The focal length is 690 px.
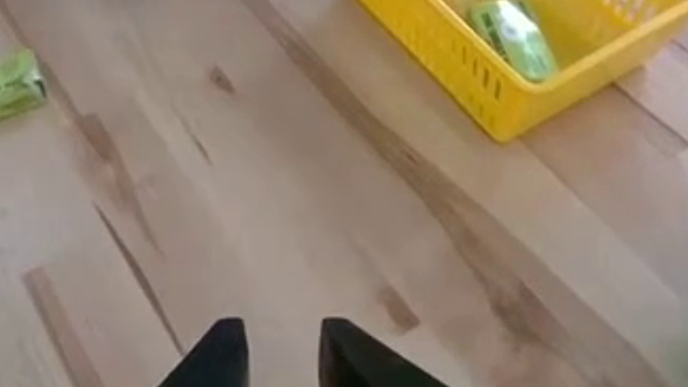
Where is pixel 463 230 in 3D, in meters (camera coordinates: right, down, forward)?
(0.049, 0.016, 0.300)

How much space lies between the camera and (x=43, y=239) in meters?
0.293

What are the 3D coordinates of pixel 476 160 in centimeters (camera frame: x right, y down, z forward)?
(5.7, -1.4, 31.9)

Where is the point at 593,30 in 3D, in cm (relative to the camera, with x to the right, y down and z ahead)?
(11.7, -7.7, 35.9)

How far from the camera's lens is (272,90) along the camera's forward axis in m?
0.339

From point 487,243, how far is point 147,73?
0.602 ft

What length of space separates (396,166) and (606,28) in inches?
4.98

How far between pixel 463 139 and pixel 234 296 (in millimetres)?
126

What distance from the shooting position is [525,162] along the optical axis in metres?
0.319

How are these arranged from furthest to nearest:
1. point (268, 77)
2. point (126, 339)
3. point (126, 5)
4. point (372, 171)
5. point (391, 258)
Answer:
point (126, 5) > point (268, 77) > point (372, 171) > point (391, 258) > point (126, 339)

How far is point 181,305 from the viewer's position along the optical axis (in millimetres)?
278

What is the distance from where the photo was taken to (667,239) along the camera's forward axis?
30.1 cm

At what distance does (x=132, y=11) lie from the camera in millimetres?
366

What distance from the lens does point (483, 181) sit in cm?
31.3

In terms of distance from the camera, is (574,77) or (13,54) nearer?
(574,77)

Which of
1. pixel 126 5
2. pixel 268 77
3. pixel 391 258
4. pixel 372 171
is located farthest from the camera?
pixel 126 5

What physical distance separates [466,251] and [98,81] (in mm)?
197

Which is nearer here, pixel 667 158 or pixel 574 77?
pixel 574 77

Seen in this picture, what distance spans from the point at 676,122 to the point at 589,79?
0.194 ft

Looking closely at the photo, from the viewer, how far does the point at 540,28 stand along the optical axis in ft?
1.183

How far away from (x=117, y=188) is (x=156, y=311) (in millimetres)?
66

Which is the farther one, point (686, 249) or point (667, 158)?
point (667, 158)

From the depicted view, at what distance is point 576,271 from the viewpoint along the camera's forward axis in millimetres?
292
